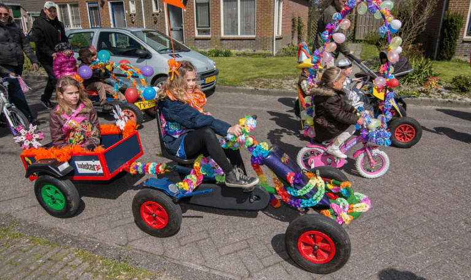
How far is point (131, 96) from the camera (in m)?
5.441
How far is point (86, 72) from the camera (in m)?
5.488
